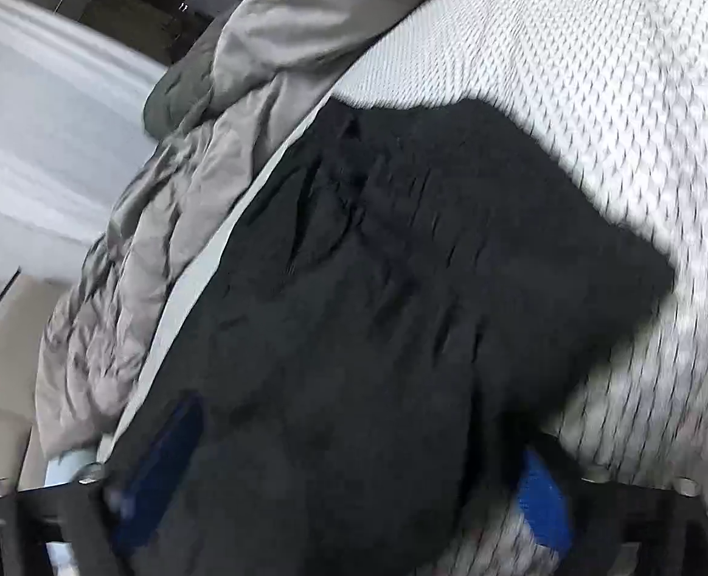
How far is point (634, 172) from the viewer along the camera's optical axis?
0.106 m

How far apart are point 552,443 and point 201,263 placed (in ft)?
2.109

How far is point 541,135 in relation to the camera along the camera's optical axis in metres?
0.149

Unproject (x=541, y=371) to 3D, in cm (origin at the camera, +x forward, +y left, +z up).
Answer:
(10.2, -5.7, -2.5)

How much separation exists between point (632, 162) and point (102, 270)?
1.197m

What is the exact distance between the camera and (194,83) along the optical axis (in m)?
0.619

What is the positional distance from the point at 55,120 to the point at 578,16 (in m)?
2.480

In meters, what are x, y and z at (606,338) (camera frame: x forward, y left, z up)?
(0.091, -0.074, -0.015)

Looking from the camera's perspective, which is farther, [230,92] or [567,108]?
[230,92]

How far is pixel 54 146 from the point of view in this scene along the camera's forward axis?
63.45 inches

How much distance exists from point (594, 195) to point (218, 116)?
2.261 ft

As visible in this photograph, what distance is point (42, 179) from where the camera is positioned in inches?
65.03

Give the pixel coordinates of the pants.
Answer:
(385,272)

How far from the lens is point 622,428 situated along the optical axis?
7.9 centimetres

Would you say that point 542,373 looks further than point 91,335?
No

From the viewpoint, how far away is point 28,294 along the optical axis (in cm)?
169.0

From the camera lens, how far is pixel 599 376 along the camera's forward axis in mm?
91
